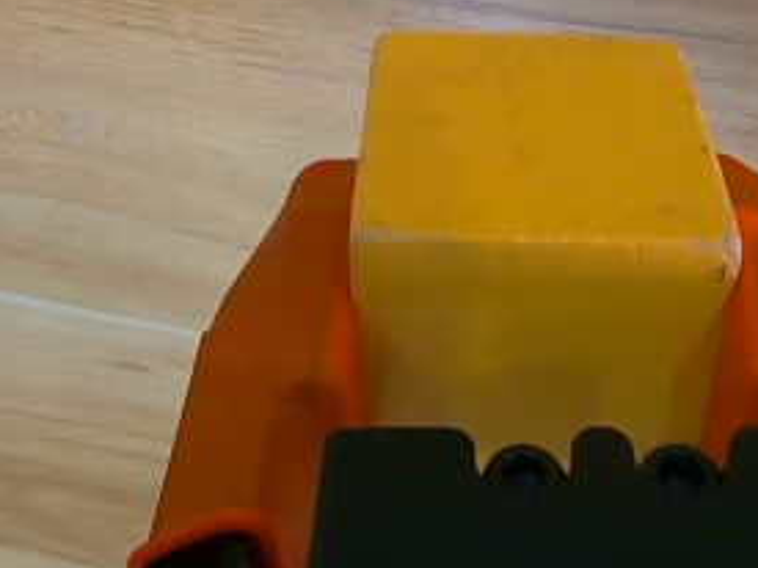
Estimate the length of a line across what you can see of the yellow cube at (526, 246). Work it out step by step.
True span ~ 4.0 cm
Edge pixels: (354, 246), (737, 246)
Span in the image = 737 - 354 = 383 px
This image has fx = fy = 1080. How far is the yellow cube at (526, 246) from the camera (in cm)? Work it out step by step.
Depth = focal length * true span / span in the image = 1080 * 4.0 / 383 = 11.3 cm
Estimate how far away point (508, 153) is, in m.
0.12
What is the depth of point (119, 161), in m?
0.25
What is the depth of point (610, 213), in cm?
11.6
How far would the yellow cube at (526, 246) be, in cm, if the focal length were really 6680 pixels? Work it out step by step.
Depth = focal length * true span / span in the image = 6680 * 4.0 / 383 = 69.8 cm
